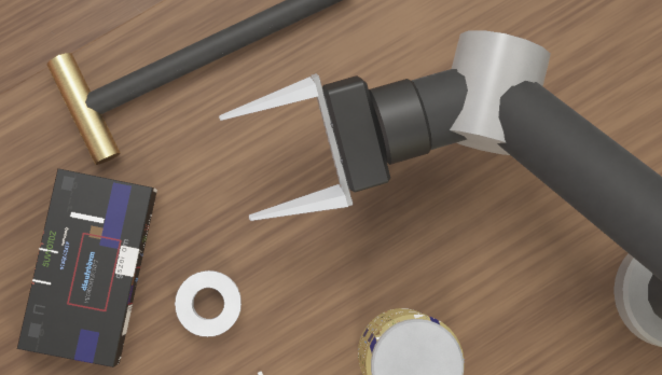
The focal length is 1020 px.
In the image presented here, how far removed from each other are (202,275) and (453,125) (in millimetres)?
291

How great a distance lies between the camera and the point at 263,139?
3.387 ft

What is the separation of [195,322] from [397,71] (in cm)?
32.3

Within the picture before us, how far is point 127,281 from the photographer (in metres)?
0.979

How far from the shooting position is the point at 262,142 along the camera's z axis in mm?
1032

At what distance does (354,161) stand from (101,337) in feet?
0.972

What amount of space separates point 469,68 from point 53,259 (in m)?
0.430

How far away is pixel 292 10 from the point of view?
1.017m

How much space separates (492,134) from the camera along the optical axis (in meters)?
0.887

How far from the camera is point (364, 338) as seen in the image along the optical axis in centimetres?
97.3

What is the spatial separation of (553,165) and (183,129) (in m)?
0.381

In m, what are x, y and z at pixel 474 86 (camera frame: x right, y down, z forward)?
(0.127, -0.089, 0.895)

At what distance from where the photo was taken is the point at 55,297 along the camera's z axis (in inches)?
38.40

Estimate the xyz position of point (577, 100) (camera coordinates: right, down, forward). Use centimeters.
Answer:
(25.5, -9.0, 105.0)

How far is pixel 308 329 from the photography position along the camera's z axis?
1.022 meters

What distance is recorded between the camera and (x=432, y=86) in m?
0.902

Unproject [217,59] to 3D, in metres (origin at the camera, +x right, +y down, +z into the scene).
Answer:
(-0.115, -0.129, 1.036)
